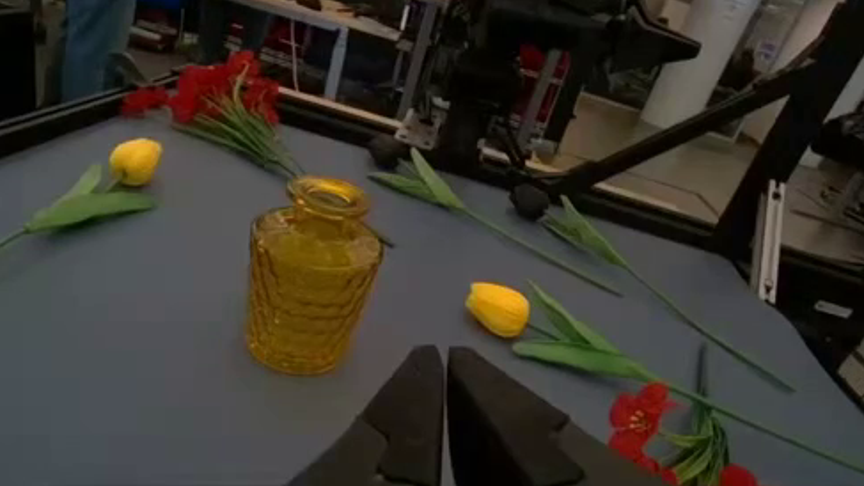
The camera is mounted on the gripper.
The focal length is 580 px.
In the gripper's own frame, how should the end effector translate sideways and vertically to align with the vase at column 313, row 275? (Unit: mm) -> left: 53, down: 44
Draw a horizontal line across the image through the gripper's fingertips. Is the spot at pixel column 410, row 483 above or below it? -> below
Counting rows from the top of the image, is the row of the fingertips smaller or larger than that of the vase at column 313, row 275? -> larger
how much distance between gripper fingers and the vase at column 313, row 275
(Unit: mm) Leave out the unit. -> 194
